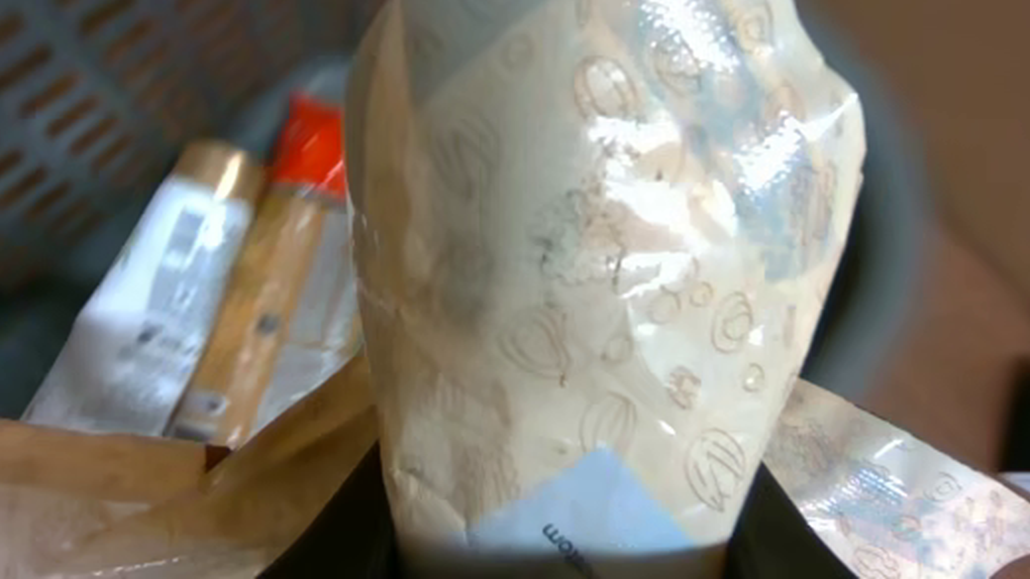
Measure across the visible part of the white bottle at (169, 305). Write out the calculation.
Real span ≈ 5.9 cm
Edge pixels: (108, 272), (211, 327)
Span in pixels = √((211 − 108)² + (327 − 272)²) = 117 px
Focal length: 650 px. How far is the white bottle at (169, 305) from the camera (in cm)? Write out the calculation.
Depth = focal length × real span / span in pixels = 650 × 5.9 / 117 = 32.8 cm
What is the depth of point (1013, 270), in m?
0.613
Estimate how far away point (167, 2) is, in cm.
25.2
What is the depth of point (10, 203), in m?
0.278
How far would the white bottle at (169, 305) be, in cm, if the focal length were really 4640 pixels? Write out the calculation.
Depth = focal length × real span / span in pixels = 4640 × 5.9 / 117 = 234.0 cm
